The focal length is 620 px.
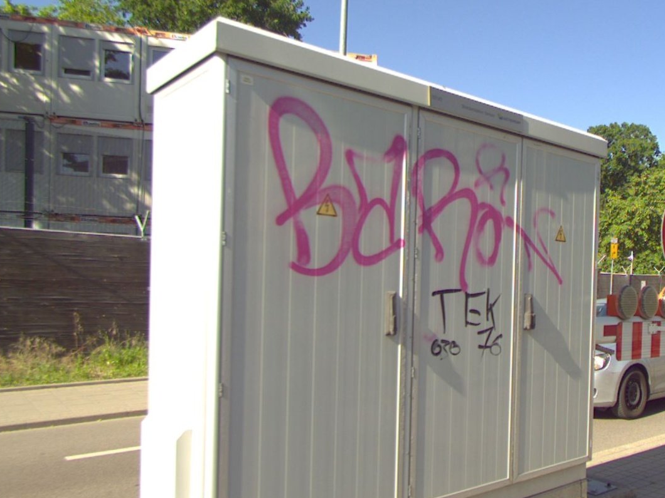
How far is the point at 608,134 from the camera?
10.5 feet

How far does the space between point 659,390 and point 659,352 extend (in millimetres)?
3742

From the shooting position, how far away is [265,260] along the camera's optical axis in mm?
2131

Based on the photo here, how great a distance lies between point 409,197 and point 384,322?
0.50 m

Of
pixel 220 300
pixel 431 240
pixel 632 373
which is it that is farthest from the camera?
pixel 632 373

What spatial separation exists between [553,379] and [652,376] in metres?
1.25

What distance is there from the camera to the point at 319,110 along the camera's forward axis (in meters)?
2.25

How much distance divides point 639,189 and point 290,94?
114ft

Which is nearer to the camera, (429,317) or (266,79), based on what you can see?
(266,79)

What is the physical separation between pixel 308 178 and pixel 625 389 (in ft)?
19.8

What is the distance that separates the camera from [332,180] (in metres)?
2.29

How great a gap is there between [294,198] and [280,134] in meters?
0.21

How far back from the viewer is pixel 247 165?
2103 mm

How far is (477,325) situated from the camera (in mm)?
2674

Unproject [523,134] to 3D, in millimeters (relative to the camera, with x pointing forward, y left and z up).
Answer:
(2865, -894, 519)

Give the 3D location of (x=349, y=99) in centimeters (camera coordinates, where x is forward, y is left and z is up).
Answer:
(232, -7, 53)

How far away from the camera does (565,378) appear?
7046 mm

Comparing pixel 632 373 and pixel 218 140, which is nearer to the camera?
pixel 218 140

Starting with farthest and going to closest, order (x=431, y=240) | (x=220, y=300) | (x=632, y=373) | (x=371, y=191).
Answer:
(x=632, y=373)
(x=431, y=240)
(x=371, y=191)
(x=220, y=300)

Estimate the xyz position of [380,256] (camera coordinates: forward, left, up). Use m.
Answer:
(2.42, -0.19, -0.03)

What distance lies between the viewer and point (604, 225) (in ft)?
10.4

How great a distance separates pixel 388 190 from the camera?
2.42 m
